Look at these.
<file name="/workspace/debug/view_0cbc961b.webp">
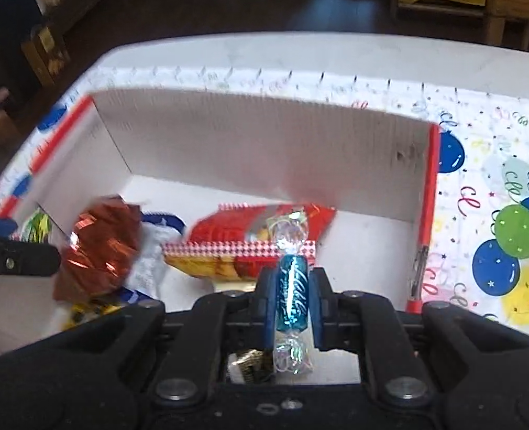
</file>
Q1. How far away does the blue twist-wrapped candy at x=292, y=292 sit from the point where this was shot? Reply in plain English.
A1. 13.3 cm.

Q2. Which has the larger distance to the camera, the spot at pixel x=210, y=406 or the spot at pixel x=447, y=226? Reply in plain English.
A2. That's the spot at pixel x=447, y=226.

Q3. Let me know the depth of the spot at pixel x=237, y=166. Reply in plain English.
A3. I'd estimate 31.8 cm.

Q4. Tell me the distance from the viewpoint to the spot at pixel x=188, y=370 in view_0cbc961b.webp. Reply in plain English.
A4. Looks like 6.5 cm.

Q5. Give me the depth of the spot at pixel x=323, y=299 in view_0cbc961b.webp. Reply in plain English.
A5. That's 11.0 cm.

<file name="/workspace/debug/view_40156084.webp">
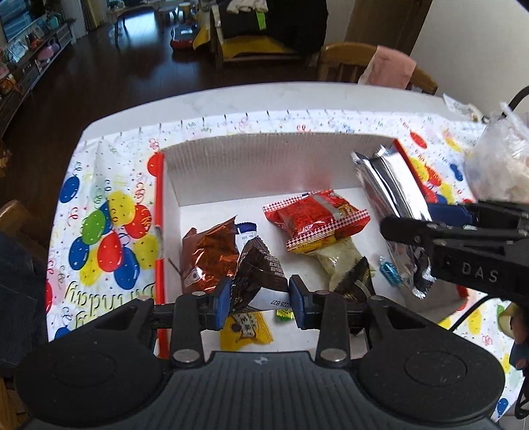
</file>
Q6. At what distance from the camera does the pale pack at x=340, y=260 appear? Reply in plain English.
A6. Close to 25.8 cm.

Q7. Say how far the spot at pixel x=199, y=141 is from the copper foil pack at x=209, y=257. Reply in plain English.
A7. About 11.5 cm, straight-line.

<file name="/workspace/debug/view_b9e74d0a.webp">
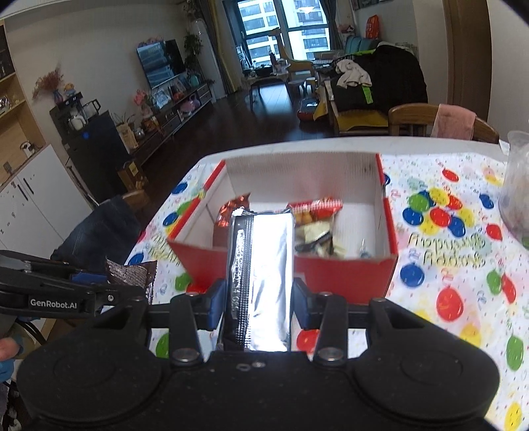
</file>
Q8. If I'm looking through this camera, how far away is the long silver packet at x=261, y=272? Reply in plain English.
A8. The long silver packet at x=261, y=272 sits about 13.9 cm away.

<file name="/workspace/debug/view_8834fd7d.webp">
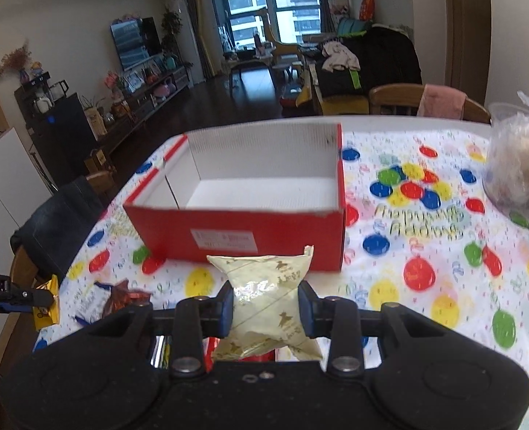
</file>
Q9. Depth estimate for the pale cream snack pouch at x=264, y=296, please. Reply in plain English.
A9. The depth is 13.0 cm.

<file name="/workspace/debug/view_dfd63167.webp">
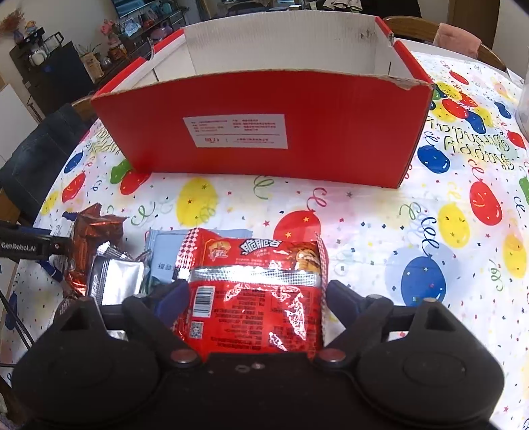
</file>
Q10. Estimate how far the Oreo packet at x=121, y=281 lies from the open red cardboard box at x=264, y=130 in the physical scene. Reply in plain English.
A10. Roughly 14.9 cm in a straight line.

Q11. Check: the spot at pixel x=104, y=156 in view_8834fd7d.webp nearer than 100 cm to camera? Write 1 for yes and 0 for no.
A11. 0

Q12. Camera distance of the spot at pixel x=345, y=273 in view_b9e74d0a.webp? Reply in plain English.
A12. Around 24.9 cm.

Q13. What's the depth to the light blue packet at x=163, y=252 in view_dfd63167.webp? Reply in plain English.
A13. Looks like 18.0 cm.

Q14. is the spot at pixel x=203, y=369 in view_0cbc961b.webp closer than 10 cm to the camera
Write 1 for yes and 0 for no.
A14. 1

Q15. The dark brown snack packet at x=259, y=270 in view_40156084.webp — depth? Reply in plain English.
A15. It's roughly 15.3 cm from the lens.

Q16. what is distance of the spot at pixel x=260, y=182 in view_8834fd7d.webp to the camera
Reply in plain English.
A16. 49.9 cm from the camera.

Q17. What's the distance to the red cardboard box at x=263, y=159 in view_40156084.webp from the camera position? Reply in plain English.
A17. Close to 27.9 cm.

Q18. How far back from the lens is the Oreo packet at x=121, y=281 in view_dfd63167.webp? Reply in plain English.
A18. That's 14.8 cm.

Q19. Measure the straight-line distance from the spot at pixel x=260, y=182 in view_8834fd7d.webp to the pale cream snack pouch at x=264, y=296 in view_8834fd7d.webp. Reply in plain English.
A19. They're about 38.3 cm apart.

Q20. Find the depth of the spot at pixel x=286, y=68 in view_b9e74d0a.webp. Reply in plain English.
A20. It's roughly 324.9 cm from the lens.

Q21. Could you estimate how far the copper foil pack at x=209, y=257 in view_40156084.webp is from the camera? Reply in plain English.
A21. The depth is 22.4 cm.

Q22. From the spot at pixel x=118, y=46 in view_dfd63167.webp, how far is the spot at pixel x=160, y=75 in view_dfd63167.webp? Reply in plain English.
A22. approx 296.7 cm

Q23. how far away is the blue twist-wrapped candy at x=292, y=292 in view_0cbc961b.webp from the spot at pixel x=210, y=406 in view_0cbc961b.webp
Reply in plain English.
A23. 7.9 cm

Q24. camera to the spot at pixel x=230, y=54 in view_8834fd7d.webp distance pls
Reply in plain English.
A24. Roughly 323.2 cm.

